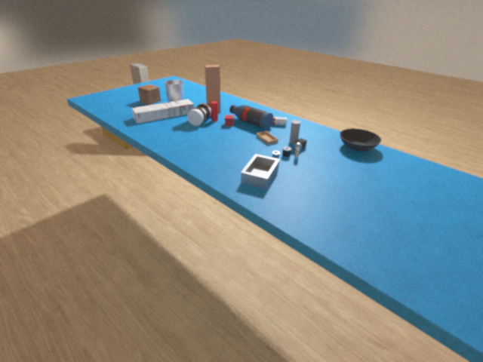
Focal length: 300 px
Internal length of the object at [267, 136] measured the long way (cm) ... 6.1
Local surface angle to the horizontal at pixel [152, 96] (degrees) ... 89
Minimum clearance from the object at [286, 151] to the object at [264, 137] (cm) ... 6.6
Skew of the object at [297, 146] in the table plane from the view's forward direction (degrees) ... 12
